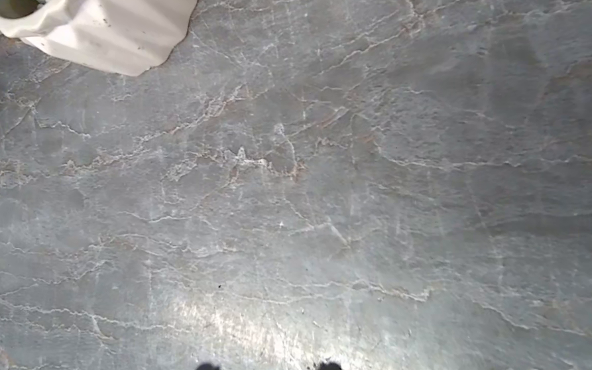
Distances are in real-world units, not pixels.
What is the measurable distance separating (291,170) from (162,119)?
0.282 feet

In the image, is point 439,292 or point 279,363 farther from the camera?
point 279,363

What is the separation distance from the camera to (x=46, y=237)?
0.941 ft

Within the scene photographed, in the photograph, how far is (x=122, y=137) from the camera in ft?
0.87

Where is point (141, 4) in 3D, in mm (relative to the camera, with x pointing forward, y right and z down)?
(209, -77, -84)

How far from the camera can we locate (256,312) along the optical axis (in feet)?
0.78

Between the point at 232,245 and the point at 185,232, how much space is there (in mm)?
30

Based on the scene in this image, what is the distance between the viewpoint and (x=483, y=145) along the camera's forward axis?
201 millimetres

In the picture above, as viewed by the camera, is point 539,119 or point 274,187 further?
point 274,187

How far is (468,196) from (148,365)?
0.634 ft

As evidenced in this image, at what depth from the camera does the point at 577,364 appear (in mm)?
192

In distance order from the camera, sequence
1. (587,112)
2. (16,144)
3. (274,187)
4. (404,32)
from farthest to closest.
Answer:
(16,144) → (274,187) → (404,32) → (587,112)

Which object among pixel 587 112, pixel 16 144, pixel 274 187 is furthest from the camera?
pixel 16 144

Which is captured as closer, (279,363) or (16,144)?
(279,363)

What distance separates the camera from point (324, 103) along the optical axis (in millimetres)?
224

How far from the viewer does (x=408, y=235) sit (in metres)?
0.21

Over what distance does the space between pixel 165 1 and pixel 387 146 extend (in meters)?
0.13

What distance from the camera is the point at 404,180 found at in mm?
212

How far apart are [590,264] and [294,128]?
13.5 cm

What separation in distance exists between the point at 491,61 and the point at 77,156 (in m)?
0.24

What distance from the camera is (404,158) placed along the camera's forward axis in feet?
0.69

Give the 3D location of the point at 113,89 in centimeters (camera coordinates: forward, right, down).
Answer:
(26.8, -11.6, -5.6)

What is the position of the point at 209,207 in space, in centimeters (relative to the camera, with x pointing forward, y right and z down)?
(24.6, -4.8, 1.1)
